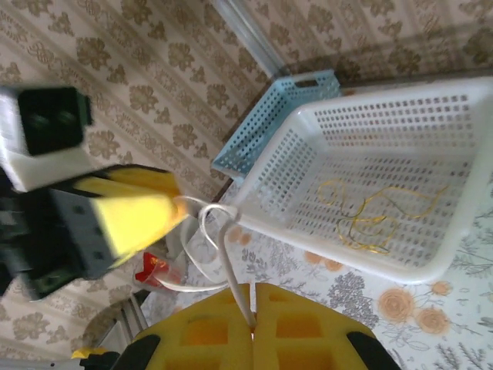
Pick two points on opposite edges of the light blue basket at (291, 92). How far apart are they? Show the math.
True size ~ 33.5 cm
Opposite edges: (213, 168), (328, 70)
Size in pixels = sqrt((328 - 213)**2 + (168 - 70)**2) = 151 px
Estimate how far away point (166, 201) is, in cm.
16.4
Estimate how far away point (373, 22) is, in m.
0.570
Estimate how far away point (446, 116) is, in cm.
39.7
